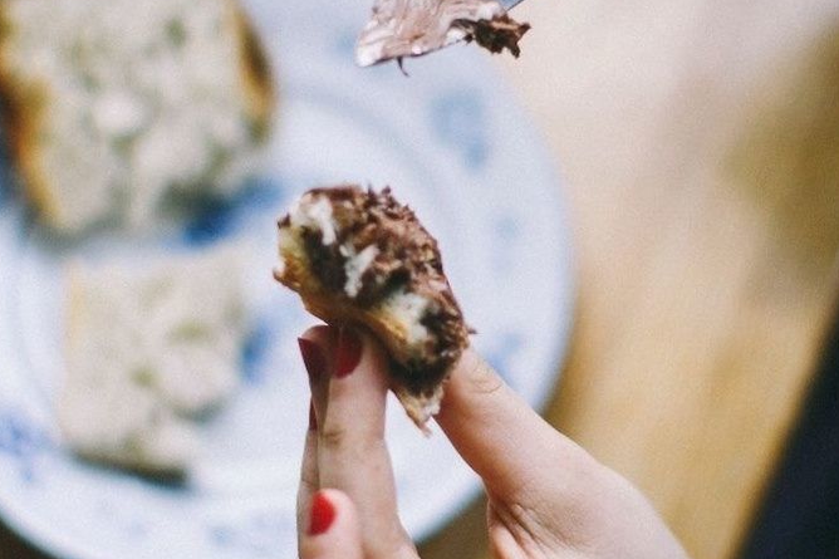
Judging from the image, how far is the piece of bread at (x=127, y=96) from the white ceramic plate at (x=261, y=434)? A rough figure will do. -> about 0.11 metres
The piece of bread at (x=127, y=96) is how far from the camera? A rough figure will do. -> about 0.52 metres
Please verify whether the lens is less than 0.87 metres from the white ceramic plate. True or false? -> true
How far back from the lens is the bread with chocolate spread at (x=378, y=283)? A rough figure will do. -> about 0.37 metres
